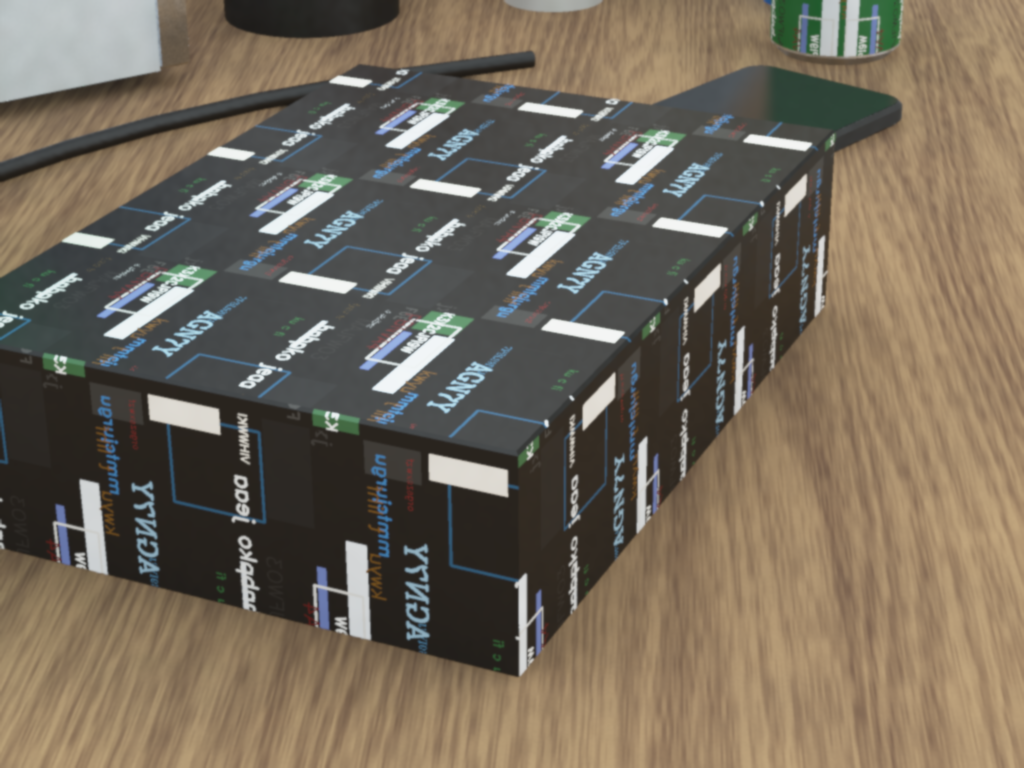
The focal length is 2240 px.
Prompt: Is the spot at pixel (844, 383) in front of the box seen at (407, 353), as seen from the camera? Reply YES or NO.
Response: NO

Prompt: What's the depth to the spot at pixel (842, 15)?
Response: 888 mm

Prompt: What's the distance from my viewpoint to the spot at pixel (409, 2)?
Response: 986 mm

Prompt: For this image, is the spot at pixel (684, 434) less than 1000 mm away from the camera? Reply YES or NO.
Response: YES

Prompt: Give me the range from the camera to the spot at pixel (622, 650).
Response: 513 mm

Prompt: What's the spatial distance between the spot at pixel (684, 434) and the box seen at (407, 353)?
Response: 92 mm

